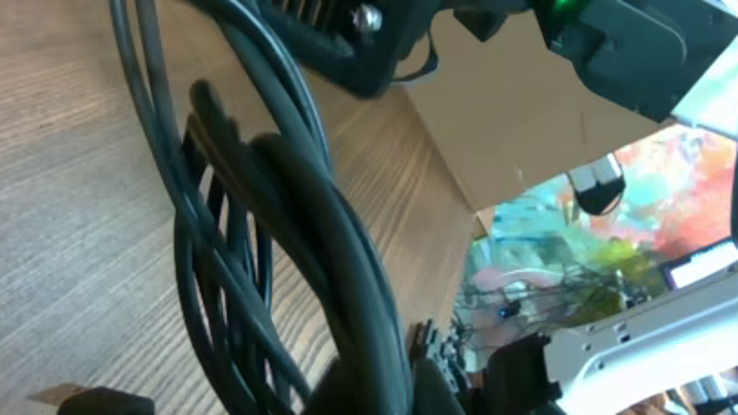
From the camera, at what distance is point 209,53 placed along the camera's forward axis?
0.520 meters

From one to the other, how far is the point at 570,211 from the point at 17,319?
96.94 inches

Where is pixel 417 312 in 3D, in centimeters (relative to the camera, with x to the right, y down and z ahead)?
(5.6, 11.9, 67.7)

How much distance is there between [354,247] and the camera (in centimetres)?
8.8

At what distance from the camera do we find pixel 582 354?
17.63 inches

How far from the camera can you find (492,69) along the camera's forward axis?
0.910m

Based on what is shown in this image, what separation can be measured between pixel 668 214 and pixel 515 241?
2.120ft

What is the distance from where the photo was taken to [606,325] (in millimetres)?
454

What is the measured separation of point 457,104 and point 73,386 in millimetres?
753

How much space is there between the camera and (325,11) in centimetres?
15.4

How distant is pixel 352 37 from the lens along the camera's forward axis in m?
0.160

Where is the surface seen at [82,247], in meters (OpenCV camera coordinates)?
(-0.163, 0.022, 0.341)

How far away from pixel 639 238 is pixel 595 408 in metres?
2.245

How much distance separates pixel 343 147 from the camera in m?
0.678

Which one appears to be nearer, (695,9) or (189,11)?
(695,9)

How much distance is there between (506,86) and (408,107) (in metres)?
0.158

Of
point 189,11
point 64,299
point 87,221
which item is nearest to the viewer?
point 64,299

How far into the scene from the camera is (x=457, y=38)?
2.970ft

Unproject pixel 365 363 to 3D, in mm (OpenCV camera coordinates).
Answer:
(0, 21, 80)

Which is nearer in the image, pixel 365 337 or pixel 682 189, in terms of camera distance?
pixel 365 337

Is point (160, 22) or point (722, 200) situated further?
point (722, 200)

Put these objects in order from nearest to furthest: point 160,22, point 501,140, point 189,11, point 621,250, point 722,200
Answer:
point 160,22, point 189,11, point 501,140, point 722,200, point 621,250

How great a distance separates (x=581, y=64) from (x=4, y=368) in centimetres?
30.0
